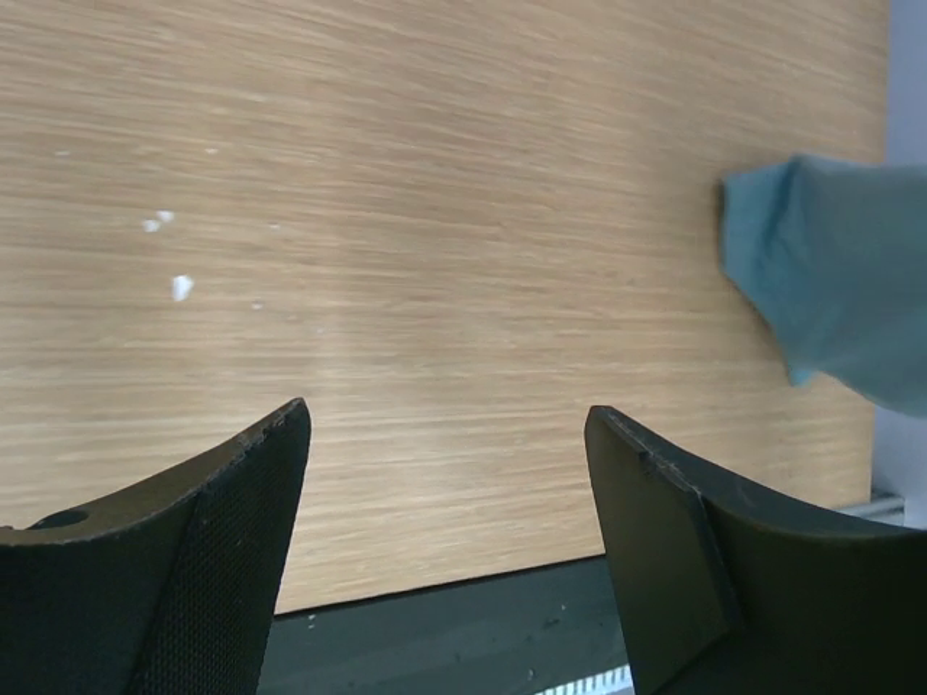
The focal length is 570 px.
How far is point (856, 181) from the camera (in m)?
0.511
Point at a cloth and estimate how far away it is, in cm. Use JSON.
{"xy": [821, 235], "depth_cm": 53.9}
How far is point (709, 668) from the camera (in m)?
0.081
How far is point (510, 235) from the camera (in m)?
0.459
